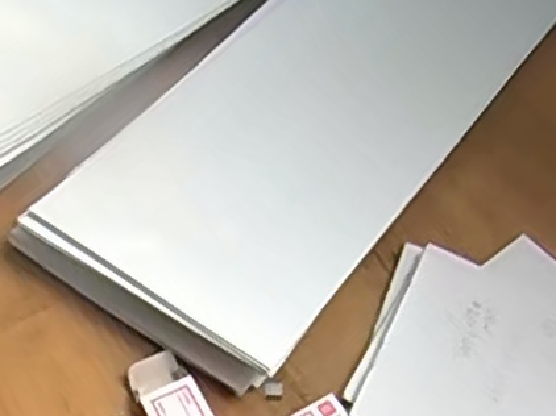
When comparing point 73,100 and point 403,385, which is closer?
point 403,385

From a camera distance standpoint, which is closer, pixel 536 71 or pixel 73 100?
pixel 73 100

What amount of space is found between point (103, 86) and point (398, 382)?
0.327 m

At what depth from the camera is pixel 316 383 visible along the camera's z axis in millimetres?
589

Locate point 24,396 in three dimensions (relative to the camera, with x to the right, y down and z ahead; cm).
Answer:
(-16.5, 12.3, 56.1)

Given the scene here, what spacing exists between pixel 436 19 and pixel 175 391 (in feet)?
1.541

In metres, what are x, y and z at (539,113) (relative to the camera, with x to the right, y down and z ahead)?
(0.241, -0.087, 0.798)

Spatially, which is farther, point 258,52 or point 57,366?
point 258,52

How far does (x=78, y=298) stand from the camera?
2.015ft

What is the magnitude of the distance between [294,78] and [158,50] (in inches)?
4.97

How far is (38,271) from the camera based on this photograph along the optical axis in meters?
0.623

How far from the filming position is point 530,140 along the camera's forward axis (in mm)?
778

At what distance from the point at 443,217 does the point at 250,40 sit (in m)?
0.238

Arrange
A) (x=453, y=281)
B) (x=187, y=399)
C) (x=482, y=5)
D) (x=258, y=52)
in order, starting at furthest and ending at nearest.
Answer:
(x=482, y=5)
(x=258, y=52)
(x=453, y=281)
(x=187, y=399)

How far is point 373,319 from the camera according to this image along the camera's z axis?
62.6 cm

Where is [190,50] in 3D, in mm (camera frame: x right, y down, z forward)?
(-76, -136, 741)

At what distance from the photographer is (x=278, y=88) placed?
764mm

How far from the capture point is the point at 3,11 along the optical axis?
75.3 centimetres

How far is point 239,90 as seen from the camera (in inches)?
29.30

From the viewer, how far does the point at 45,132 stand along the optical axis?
2.134 feet

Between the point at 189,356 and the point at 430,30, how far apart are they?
1.394ft

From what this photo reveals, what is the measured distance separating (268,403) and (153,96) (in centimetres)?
28.1

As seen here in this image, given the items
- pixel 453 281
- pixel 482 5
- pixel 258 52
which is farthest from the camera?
pixel 482 5
